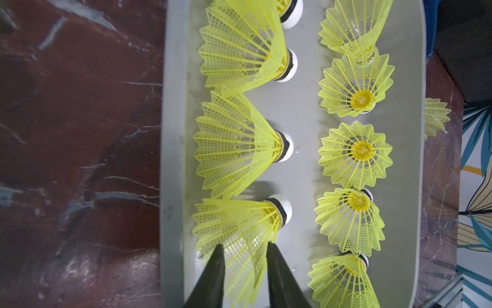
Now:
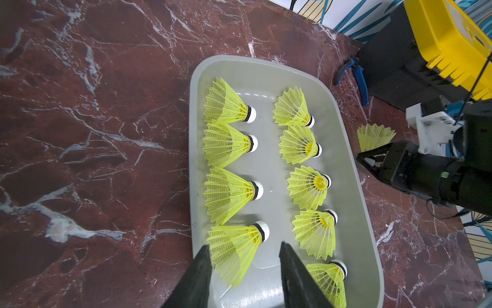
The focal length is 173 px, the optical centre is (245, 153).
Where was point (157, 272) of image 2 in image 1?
[97, 265]
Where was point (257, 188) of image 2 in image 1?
[287, 144]
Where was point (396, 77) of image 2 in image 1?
out of view
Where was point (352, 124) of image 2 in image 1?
hidden
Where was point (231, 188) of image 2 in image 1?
[255, 134]
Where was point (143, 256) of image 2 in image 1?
[67, 238]
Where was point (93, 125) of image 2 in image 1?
out of view
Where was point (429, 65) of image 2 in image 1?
out of view
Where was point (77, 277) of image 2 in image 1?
out of view
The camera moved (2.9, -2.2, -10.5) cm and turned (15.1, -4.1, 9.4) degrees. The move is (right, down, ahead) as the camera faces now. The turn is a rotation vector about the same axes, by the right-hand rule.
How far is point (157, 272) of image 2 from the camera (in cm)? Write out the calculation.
Match in image 1: (97, 265)
Lens distortion: small, but non-square pixels can throw off triangulation
Estimated depth ≈ 19.5 cm
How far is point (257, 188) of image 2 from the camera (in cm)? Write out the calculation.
Match in image 1: (287, 144)
Lens distortion: small
Without the rotation = (287, 144) rotated by (-15.1, 4.1, -9.4) degrees = (303, 182)
Parallax in x = 303 − 257 = 46 px
Pixels from centre = 303 − 245 = 58 px
Depth = (focal length × move right − pixels from centre × move ahead) / parallax = (173 × 2.9 − 58 × (-10.5)) / 46 = (501.7 − (-609)) / 46 = 1110.7 / 46 = 24.1 cm
